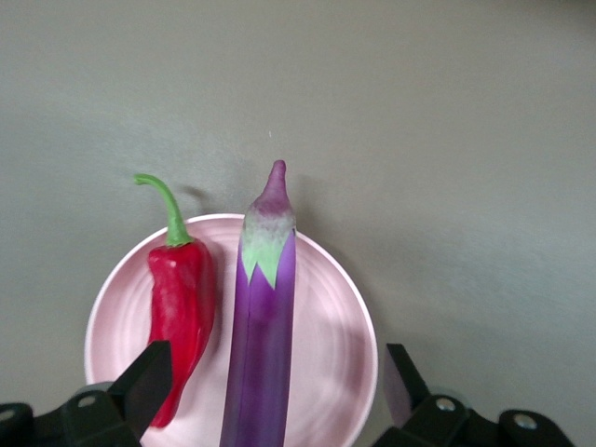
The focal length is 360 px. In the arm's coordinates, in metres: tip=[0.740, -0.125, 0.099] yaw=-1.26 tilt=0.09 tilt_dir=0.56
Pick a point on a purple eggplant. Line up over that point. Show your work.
Purple eggplant: pixel (264, 327)
Where the gripper would land: (285, 334)
Error right in the picture ≈ -0.011 m
Error up in the picture ≈ 0.006 m
Picture right, in the arm's axes = (cos(yaw), sin(yaw)) = (cos(-1.26), sin(-1.26)) = (0.306, -0.952)
Picture up, in the arm's axes = (-sin(yaw), cos(yaw)) = (0.952, 0.306)
Move = error right × picture right + error up × picture up = -0.011 × (0.306, -0.952) + 0.006 × (0.952, 0.306) = (0.002, 0.012) m
Goal = tip + move = (0.740, -0.125) + (0.002, 0.012) = (0.742, -0.113) m
Distance to move = √(0.002² + 0.012²) = 0.012 m
Lined up before the move (within 0.02 m)? 0.012 < 0.02, so yes
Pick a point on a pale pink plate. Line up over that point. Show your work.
Pale pink plate: pixel (331, 307)
Where the gripper would land: (285, 334)
Error right in the picture ≈ 0.029 m
Error up in the picture ≈ 0.005 m
Picture right, in the arm's axes = (cos(yaw), sin(yaw)) = (cos(-1.26), sin(-1.26)) = (0.306, -0.952)
Picture up, in the arm's axes = (-sin(yaw), cos(yaw)) = (0.952, 0.306)
Move = error right × picture right + error up × picture up = 0.029 × (0.306, -0.952) + 0.005 × (0.952, 0.306) = (0.014, -0.026) m
Goal = tip + move = (0.740, -0.125) + (0.014, -0.026) = (0.754, -0.151) m
Distance to move = √(0.014² + (-0.026)²) = 0.030 m
Lined up before the move (within 0.02 m)? 0.030 ≥ 0.02, so no
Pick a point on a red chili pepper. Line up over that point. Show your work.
Red chili pepper: pixel (182, 298)
Where the gripper would land: (285, 334)
Error right in the picture ≈ -0.065 m
Error up in the picture ≈ 0.019 m
Picture right, in the arm's axes = (cos(yaw), sin(yaw)) = (cos(-1.26), sin(-1.26)) = (0.306, -0.952)
Picture up, in the arm's axes = (-sin(yaw), cos(yaw)) = (0.952, 0.306)
Move = error right × picture right + error up × picture up = -0.065 × (0.306, -0.952) + 0.019 × (0.952, 0.306) = (-0.002, 0.068) m
Goal = tip + move = (0.740, -0.125) + (-0.002, 0.068) = (0.738, -0.057) m
Distance to move = √((-0.002)² + 0.068²) = 0.068 m
Lined up before the move (within 0.02 m)? 0.068 ≥ 0.02, so no
